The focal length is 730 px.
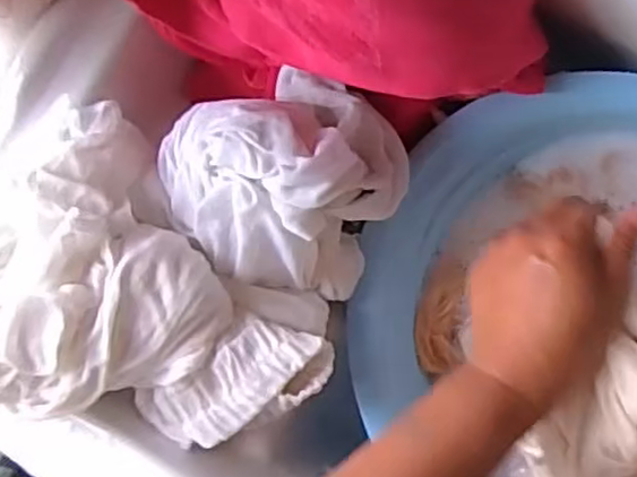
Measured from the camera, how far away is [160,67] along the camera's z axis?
546 mm

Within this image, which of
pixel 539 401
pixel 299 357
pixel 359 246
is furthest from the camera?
pixel 359 246

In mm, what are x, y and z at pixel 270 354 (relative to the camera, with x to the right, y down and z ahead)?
(-24, 66, 453)

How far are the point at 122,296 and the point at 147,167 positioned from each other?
0.09 m

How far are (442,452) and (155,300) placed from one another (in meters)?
0.19

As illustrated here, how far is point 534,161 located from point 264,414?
25.3 centimetres

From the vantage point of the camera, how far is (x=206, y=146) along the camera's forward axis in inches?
17.31

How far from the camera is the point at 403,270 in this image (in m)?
0.53

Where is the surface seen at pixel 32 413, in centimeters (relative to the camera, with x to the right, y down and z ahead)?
(-15.6, 9.7, 47.6)

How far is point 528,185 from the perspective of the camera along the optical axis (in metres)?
0.52

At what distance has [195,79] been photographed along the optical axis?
0.57 metres

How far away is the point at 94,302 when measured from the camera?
0.45 metres

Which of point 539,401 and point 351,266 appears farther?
point 351,266

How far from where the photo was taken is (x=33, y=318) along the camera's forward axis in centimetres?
43.6

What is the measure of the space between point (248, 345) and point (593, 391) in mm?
201

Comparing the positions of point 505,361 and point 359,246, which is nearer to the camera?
point 505,361

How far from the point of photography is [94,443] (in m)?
0.49

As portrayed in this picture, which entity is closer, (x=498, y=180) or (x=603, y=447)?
(x=603, y=447)

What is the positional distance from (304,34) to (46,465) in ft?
0.97

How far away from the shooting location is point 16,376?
456 millimetres

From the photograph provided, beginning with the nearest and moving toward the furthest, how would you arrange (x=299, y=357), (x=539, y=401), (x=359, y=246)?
1. (x=539, y=401)
2. (x=299, y=357)
3. (x=359, y=246)

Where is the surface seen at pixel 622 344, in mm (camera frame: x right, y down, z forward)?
(156, 56, 359)
